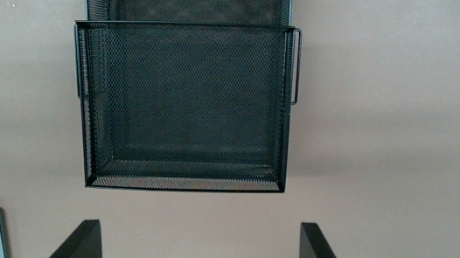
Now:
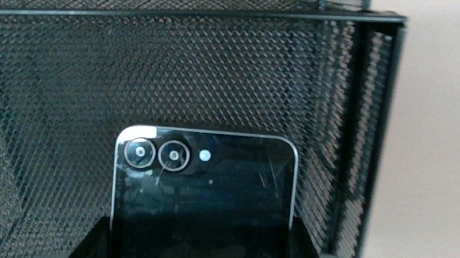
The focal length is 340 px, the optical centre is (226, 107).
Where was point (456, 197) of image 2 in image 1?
[373, 146]
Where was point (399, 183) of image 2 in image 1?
[338, 135]
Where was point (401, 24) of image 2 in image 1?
[294, 29]
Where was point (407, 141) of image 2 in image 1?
[340, 109]
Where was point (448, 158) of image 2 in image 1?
[365, 121]
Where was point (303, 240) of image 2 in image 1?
on the gripper
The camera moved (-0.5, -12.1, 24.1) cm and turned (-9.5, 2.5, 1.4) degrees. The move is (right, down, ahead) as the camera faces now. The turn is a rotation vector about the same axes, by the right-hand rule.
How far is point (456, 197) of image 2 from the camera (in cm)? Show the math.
In image 1: (373, 146)
Lens distortion: small
Corrected for the turn = (373, 146) rotated by (9.5, -2.5, -1.4) degrees = (355, 86)
Disparity in y = 86 - 197 = -111 px
Pixels from centre = 86 - 107 = -21 px
Depth = (focal length * move down - pixels from centre * move ahead) / disparity = (340 * (-12.1) - (-21) * 24.1) / (-111) = (-4114 - (-506.1)) / (-111) = -3607.9 / (-111) = 32.5 cm
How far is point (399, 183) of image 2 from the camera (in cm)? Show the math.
In image 1: (338, 135)
Lens distortion: small
Corrected for the turn = (338, 135) rotated by (9.5, -2.5, -1.4) degrees = (322, 76)
Disparity in y = 76 - 183 = -107 px
Pixels from centre = 76 - 107 = -31 px
Depth = (focal length * move down - pixels from centre * move ahead) / disparity = (340 * (-12.1) - (-31) * 24.1) / (-107) = (-4114 - (-747.1)) / (-107) = -3366.9 / (-107) = 31.5 cm
